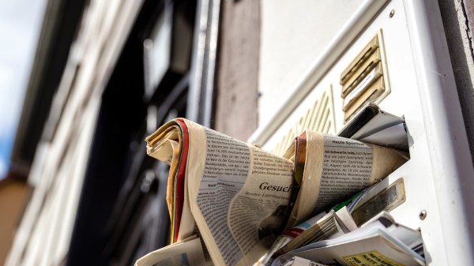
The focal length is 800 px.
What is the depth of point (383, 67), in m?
0.84
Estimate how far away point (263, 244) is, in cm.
90.0
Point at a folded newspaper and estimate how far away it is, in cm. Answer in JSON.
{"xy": [256, 187], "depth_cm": 83.7}
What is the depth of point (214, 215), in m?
0.82
